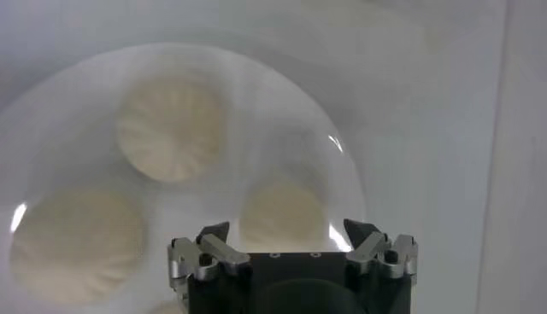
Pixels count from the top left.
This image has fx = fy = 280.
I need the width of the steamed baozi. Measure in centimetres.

About 8.4 cm

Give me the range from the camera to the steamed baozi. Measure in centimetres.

About 22.9 cm

